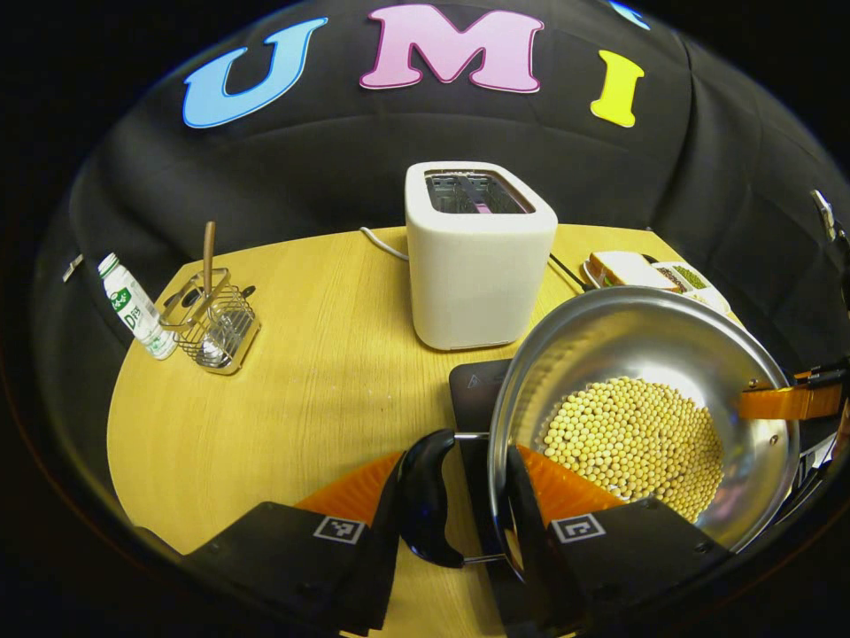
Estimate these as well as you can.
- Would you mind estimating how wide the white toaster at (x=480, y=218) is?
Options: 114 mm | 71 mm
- 114 mm
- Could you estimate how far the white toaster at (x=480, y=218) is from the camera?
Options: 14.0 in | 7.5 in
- 7.5 in
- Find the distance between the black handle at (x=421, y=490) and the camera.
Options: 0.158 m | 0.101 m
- 0.101 m
